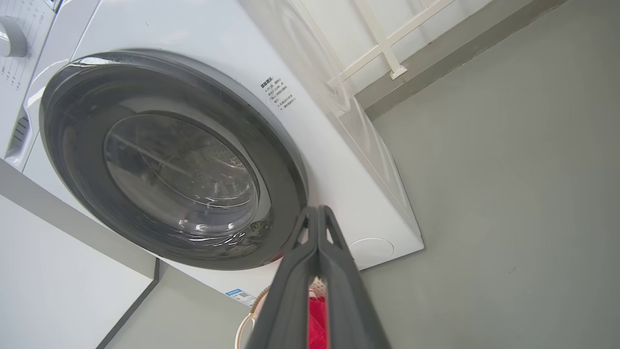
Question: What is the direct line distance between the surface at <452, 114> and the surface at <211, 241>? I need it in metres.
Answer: 0.779 metres

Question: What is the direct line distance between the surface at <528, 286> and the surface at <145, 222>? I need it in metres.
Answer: 0.716 metres

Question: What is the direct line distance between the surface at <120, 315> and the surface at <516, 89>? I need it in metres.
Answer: 2.140 metres

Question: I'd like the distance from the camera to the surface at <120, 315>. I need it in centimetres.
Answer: 134.3 centimetres

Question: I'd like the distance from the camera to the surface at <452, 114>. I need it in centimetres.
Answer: 73.8 centimetres

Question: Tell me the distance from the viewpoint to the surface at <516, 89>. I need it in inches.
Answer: 25.2 inches

